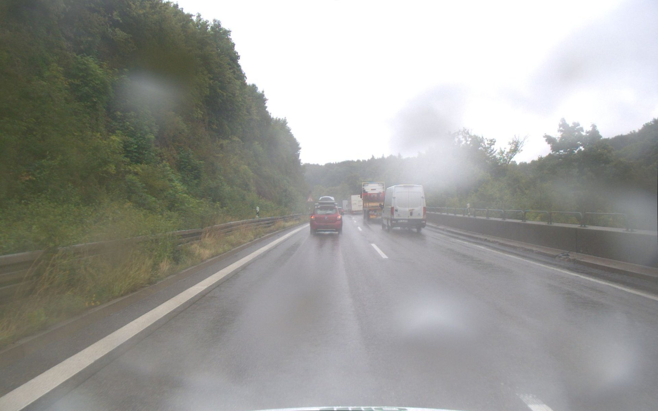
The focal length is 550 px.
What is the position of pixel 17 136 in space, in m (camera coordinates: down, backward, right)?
(-1.67, -14.79, -8.47)

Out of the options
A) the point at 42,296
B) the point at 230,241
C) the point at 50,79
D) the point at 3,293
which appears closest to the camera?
the point at 3,293

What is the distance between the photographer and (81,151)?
19706 millimetres

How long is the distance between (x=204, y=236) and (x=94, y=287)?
317 inches

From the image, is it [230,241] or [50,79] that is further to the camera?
[230,241]

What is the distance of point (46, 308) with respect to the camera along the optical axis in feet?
22.8

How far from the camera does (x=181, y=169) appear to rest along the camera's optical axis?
30.9 m

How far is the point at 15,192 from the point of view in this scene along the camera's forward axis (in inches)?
570

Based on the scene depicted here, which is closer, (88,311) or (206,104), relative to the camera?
(88,311)

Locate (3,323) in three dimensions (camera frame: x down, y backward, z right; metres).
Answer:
(1.28, -6.12, -3.65)

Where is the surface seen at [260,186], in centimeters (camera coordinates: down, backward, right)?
(-193, -7260, -972)

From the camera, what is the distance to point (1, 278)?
6618mm

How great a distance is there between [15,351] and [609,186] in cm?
4011

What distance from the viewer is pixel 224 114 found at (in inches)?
2110

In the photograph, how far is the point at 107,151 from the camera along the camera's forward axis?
764 inches

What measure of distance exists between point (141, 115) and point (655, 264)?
2245 cm

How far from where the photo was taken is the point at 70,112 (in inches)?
701

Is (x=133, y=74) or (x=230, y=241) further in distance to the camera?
(x=133, y=74)

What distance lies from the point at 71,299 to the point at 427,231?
24028 mm

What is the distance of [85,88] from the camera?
21.6m

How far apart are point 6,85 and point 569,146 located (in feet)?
106

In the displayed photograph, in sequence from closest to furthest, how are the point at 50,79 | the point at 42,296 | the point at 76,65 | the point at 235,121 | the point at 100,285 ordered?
the point at 42,296, the point at 100,285, the point at 50,79, the point at 76,65, the point at 235,121

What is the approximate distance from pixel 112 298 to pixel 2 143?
731 cm
